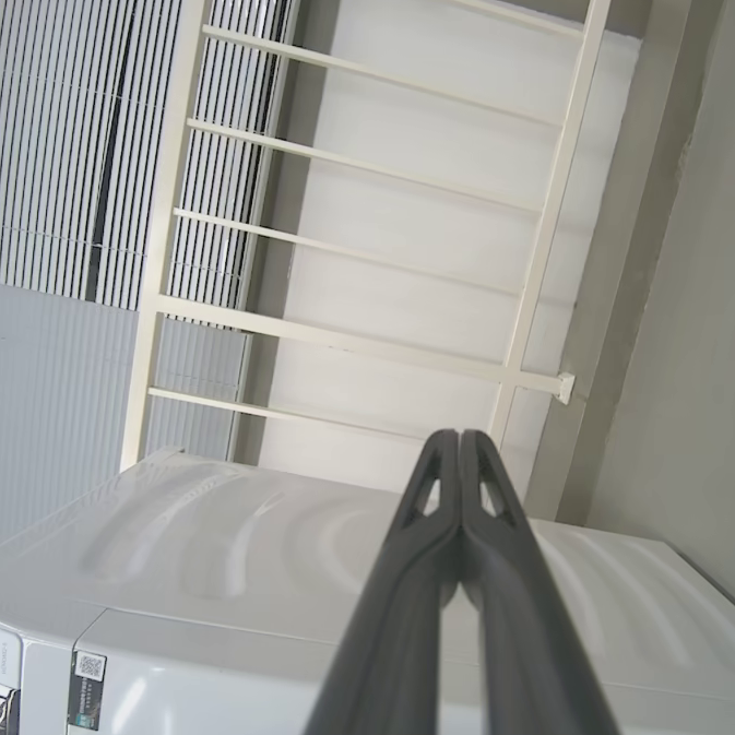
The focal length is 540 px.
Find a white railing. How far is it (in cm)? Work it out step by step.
Location: (505, 372)
Edges: (153, 193), (554, 236)
Size in the image = sqrt((554 - 153)^2 + (236 - 193)^2) = 403 px
Physical size ≈ 82.3 cm
Distance from the camera = focal length * physical size / size in the image = 540 * 82.3 / 403 = 110.3 cm
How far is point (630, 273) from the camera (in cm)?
109.8
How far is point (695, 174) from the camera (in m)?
1.051
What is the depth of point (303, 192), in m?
1.168
